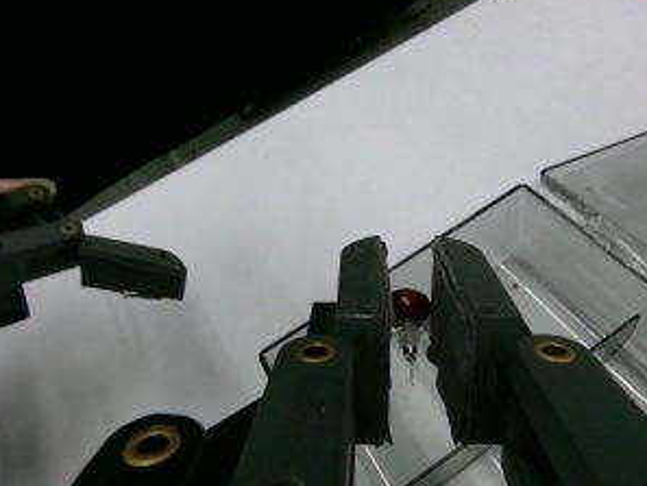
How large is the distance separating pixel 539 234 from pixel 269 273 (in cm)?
13.4

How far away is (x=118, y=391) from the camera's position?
0.235 m

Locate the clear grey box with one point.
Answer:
[560,269]

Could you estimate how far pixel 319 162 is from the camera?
291 mm

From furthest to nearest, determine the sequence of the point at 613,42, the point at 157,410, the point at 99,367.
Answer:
the point at 613,42 > the point at 99,367 > the point at 157,410

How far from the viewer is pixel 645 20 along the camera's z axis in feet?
0.918

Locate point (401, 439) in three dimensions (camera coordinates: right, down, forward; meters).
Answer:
(0.030, 0.075, 0.178)

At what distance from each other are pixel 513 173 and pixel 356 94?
0.128m

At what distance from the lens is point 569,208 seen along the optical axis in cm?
16.7

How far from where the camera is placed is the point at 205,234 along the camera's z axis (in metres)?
0.282

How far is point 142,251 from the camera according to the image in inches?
7.67

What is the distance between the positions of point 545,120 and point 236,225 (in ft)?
0.609

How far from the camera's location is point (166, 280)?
197mm

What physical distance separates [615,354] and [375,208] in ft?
0.439

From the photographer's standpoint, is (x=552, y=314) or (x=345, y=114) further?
(x=345, y=114)

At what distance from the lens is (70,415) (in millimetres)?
235

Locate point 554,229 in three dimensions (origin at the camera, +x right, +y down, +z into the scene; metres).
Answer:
(0.089, -0.005, 0.175)

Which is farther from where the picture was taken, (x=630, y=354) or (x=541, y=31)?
(x=541, y=31)
